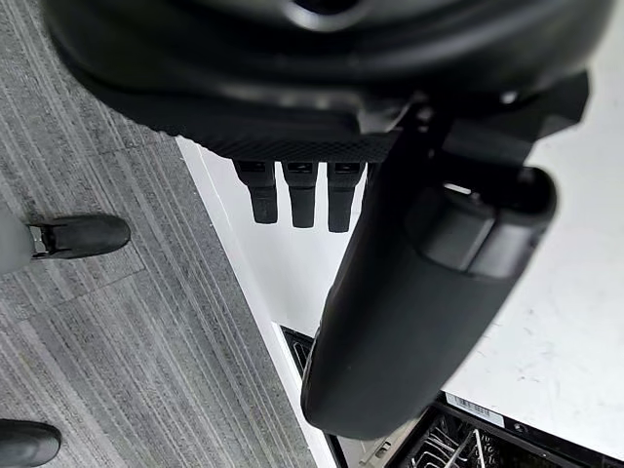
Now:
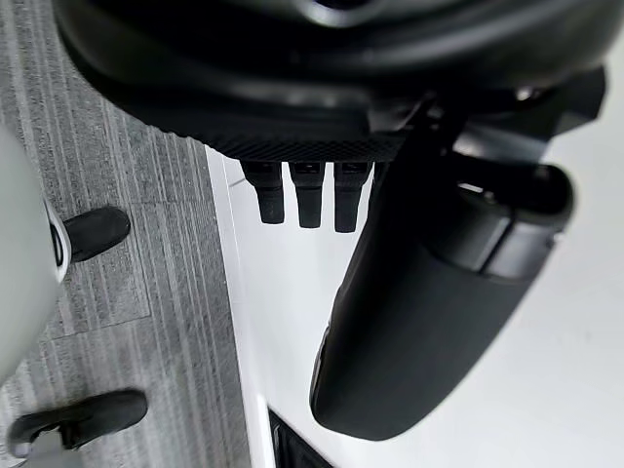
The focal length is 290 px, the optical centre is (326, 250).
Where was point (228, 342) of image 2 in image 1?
[231, 282]
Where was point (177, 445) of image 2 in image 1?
[208, 379]
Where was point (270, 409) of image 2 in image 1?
[286, 331]
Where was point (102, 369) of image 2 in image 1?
[114, 325]
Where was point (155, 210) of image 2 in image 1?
[115, 159]
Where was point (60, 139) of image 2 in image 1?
out of view
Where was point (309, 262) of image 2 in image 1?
hidden
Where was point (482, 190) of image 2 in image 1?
on the gripper
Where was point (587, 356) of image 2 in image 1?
[572, 137]
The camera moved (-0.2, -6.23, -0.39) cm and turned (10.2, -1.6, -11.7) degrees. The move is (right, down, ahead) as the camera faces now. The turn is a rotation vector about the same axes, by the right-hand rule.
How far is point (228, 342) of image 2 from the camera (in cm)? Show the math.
Match in image 1: (231, 282)
Lens distortion: small
Without the rotation = (231, 282) rotated by (-10.2, 1.6, 11.7) degrees = (227, 315)
Disparity in y = 315 - 342 = -27 px
Pixels from centre = 315 - 250 = 65 px
Depth = (focal length * move down - pixels from centre * move ahead) / disparity = (290 * (-6.23) - 65 * (-0.39)) / (-27) = (-1806.7 - (-25.35)) / (-27) = -1781.35 / (-27) = 66.0 cm
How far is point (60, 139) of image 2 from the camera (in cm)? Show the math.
Match in image 1: out of view, so can't triangulate
Depth ≈ 49.0 cm
